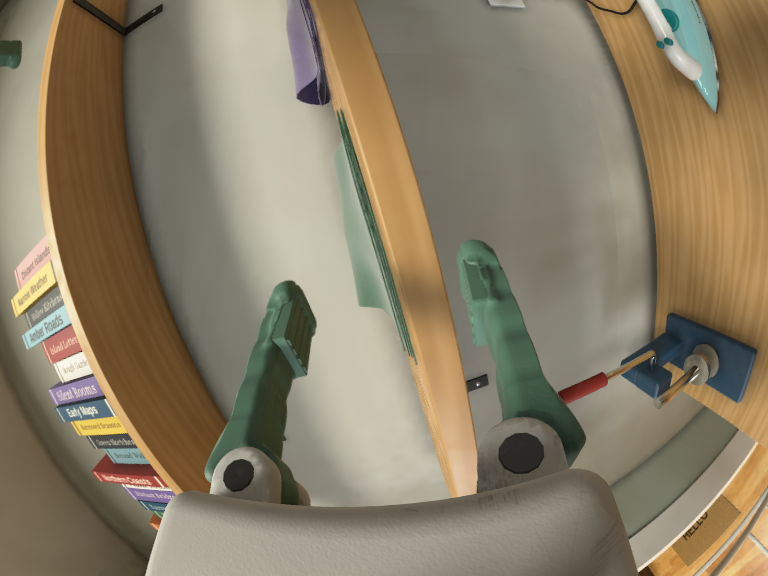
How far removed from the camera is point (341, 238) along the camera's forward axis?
434mm

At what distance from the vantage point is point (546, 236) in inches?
18.09

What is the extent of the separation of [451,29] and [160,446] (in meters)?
0.79

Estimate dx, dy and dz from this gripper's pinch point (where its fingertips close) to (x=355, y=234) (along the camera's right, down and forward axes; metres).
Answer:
(-0.028, -0.054, 0.160)

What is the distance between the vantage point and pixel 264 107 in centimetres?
37.6

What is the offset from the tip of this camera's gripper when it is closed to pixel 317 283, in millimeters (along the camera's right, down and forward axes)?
(-100, -8, 310)

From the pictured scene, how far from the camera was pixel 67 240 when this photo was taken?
0.22 metres

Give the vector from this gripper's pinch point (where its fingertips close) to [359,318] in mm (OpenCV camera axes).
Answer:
(-37, 47, 328)

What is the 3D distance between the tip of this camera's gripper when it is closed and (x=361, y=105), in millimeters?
102

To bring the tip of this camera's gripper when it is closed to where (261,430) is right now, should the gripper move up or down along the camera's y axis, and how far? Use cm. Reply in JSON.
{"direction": "down", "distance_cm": 4.0}

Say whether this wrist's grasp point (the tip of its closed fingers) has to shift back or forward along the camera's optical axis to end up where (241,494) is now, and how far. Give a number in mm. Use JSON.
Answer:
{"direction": "back", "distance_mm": 84}

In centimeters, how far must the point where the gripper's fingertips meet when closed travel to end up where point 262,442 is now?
8.4

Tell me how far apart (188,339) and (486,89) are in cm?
66.4

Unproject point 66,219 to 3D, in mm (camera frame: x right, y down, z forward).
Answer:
(-409, -88, 220)

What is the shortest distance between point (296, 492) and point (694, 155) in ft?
2.27

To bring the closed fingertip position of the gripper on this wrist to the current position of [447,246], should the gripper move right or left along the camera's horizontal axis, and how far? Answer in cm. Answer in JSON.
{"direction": "right", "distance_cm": 9.9}

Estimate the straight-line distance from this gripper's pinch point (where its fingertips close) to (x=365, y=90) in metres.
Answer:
0.11

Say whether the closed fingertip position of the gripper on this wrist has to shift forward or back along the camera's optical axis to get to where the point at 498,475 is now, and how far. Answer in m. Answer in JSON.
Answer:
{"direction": "back", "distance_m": 0.090}

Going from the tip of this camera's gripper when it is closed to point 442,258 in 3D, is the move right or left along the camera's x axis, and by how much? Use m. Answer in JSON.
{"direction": "right", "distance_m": 0.091}

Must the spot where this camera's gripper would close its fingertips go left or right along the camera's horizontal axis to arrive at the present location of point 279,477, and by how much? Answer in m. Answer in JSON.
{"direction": "left", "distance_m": 0.025}
